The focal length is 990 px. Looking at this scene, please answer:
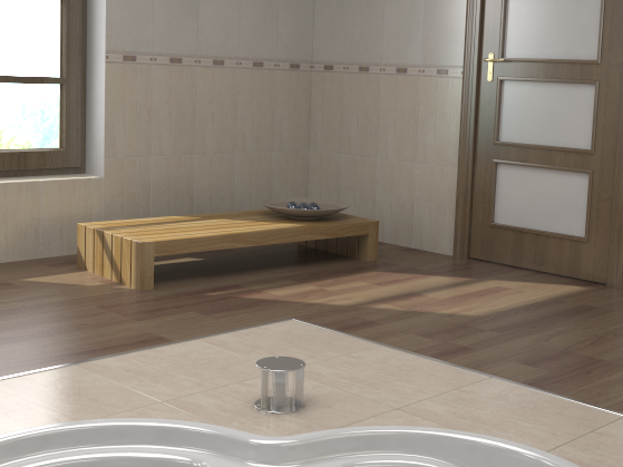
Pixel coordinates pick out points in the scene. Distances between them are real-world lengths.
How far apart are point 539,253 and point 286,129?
186 centimetres

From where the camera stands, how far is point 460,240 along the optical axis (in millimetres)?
5522

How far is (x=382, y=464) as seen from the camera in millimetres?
2745

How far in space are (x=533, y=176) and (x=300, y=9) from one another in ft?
6.27

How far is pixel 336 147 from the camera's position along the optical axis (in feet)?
20.3

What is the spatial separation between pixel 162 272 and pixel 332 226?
0.91m

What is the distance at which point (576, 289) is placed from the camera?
4815mm

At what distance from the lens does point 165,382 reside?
3.21m

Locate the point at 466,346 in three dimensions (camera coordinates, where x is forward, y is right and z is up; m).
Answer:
(3.74, 0.59, -0.43)

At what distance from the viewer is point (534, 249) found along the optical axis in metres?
5.21

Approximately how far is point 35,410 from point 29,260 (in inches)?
89.8

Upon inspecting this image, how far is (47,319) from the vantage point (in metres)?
3.95

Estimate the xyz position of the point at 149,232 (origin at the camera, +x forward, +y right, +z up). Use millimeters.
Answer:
(4732, -763, 7)

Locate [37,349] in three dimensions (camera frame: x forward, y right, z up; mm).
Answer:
(3539, -958, -404)

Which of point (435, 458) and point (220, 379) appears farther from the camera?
point (220, 379)

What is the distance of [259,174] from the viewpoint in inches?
240

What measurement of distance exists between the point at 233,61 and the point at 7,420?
338 centimetres

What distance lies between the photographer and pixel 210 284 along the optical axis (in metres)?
4.66

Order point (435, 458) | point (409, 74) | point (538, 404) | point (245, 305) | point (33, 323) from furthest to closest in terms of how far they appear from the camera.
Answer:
point (409, 74)
point (245, 305)
point (33, 323)
point (538, 404)
point (435, 458)

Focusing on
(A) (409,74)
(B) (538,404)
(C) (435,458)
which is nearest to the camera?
(C) (435,458)

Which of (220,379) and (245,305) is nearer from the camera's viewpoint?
(220,379)

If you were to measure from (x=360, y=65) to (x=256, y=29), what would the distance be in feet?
2.16
